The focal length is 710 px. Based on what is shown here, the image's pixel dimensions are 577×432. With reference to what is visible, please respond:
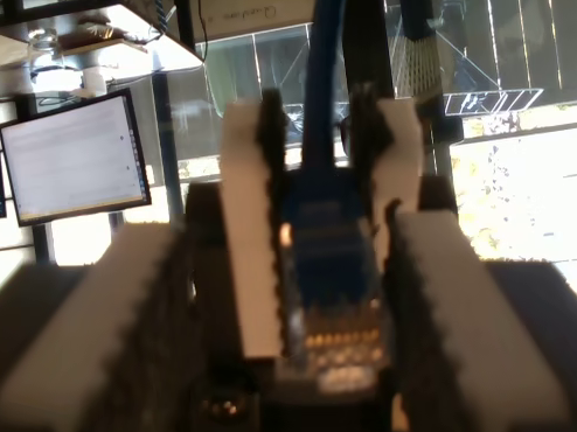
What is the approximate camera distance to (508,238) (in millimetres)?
2955

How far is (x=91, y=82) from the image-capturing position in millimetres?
2061

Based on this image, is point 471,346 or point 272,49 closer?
point 471,346

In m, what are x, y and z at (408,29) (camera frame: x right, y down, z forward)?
(0.444, -0.689, 2.661)

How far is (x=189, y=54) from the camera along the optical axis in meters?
2.12

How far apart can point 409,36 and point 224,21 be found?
2.385 feet

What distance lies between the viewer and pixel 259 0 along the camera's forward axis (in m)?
2.39

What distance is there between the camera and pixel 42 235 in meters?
2.75

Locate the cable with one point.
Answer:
[331,47]

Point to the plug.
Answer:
(331,291)

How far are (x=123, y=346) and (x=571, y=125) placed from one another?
299.8 centimetres

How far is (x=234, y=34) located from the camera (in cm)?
242.0

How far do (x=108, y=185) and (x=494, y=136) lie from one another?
1.57m

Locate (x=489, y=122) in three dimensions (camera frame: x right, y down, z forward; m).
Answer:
(0.802, -0.373, 2.841)

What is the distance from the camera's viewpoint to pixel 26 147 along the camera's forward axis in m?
2.19

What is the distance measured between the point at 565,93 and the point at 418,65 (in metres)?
0.59

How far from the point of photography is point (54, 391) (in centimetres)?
7.0

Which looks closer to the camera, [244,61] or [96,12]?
[96,12]

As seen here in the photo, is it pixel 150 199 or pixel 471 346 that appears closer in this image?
pixel 471 346
